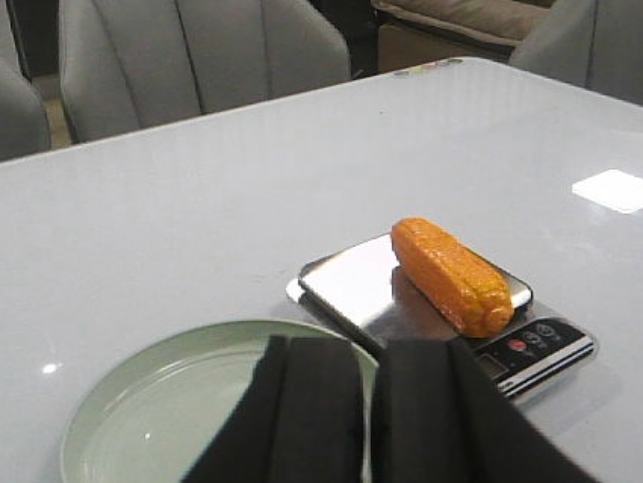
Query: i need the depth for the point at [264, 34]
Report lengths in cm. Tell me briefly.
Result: Approximately 127.8 cm.
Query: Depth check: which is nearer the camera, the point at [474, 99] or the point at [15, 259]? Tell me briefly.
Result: It looks like the point at [15, 259] is nearer.
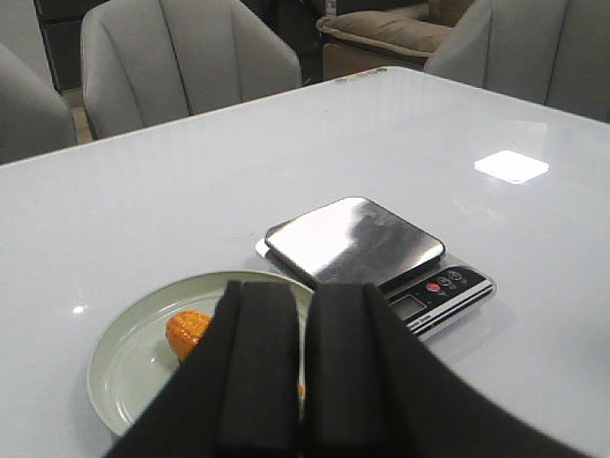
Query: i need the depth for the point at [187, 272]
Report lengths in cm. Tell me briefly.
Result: Approximately 58.7 cm.
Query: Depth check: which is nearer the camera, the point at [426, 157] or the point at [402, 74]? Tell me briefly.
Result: It looks like the point at [426, 157] is nearer.
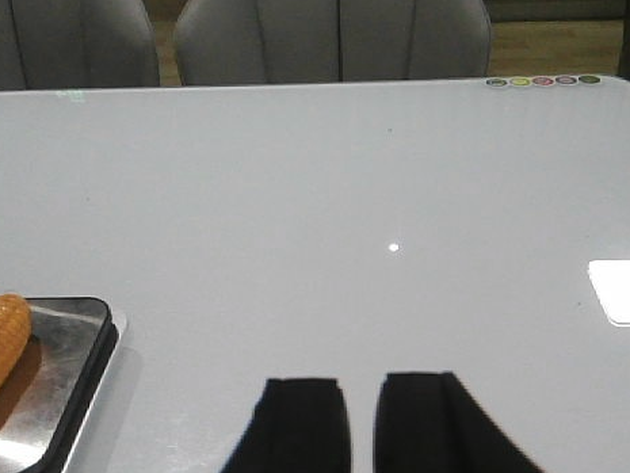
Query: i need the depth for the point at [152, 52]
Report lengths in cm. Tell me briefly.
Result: Approximately 102.1 cm.
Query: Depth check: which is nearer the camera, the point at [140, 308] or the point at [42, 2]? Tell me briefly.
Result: It looks like the point at [140, 308] is nearer.
